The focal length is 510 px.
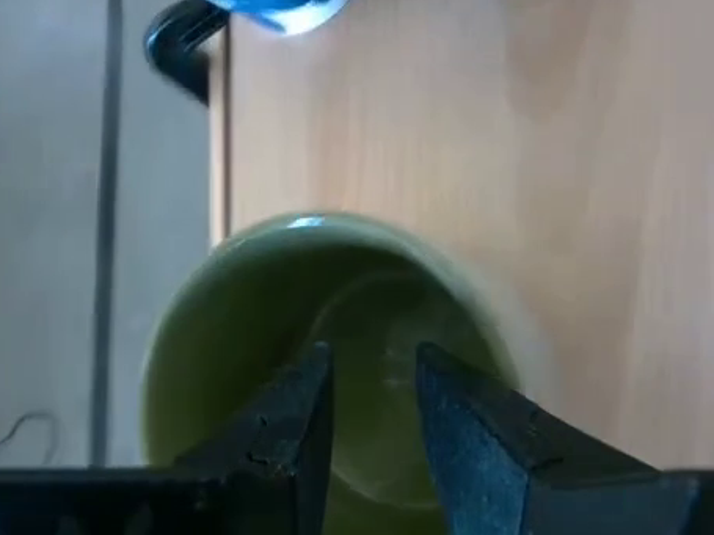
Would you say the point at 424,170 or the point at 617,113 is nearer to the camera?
the point at 617,113

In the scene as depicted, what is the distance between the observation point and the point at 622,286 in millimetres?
165

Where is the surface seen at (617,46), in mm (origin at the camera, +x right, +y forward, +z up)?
(86, 173, 73)

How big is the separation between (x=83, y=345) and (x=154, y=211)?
1.492ft

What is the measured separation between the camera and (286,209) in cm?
21.6

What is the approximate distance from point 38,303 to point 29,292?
0.191 feet

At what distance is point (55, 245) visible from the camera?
4.921ft

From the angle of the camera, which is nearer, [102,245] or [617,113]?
[617,113]

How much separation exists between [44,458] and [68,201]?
0.77 metres

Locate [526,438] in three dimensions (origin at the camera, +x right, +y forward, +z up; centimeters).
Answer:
(2.2, 6.6, -2.2)

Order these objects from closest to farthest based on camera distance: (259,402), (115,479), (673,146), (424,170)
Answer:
(115,479), (259,402), (673,146), (424,170)

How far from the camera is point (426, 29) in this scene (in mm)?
200

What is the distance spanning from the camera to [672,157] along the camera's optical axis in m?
0.16

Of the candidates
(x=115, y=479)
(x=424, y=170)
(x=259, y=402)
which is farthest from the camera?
(x=424, y=170)

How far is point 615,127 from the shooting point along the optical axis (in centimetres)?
17.0

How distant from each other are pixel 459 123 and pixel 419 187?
1.07 inches

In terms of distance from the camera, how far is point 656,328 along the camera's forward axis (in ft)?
0.52

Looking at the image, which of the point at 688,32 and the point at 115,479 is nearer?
the point at 115,479

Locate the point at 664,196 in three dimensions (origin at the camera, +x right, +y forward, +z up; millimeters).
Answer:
(95, 163, 22)

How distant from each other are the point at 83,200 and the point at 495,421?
1.65 m

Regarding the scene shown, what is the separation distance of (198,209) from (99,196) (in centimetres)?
37.7

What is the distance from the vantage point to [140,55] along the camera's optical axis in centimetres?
143.0

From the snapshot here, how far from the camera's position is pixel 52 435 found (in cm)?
142.5
